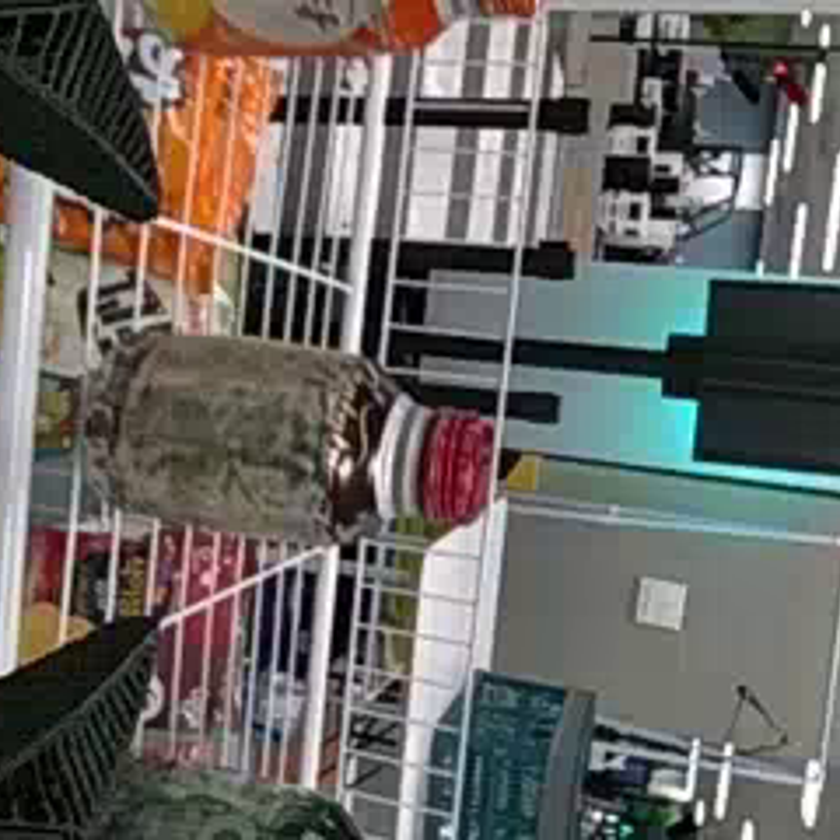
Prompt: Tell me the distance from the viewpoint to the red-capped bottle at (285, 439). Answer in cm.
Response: 23 centimetres

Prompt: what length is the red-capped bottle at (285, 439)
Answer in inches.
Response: 5 inches

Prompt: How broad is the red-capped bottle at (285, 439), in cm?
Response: 6 centimetres

